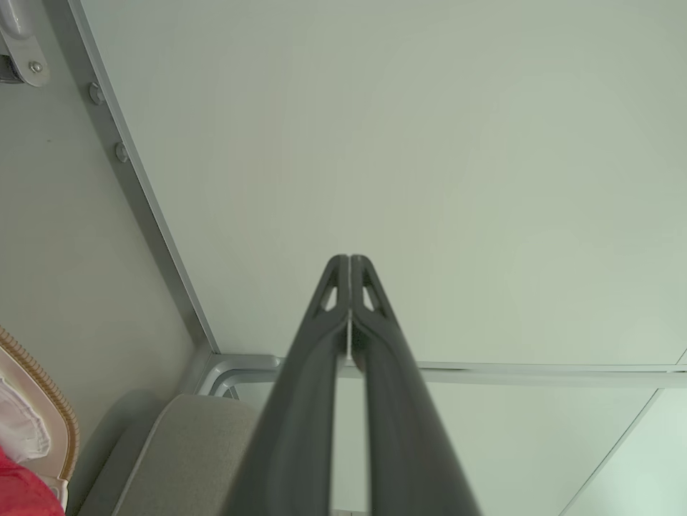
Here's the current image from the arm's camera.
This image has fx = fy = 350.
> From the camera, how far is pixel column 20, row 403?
377 millimeters
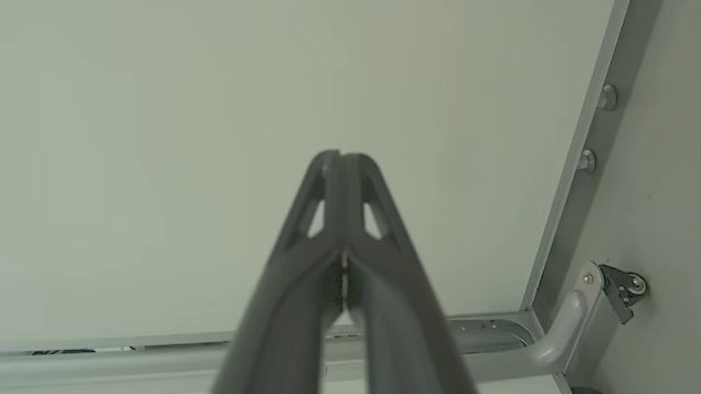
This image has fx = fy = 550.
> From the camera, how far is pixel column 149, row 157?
702 millimeters
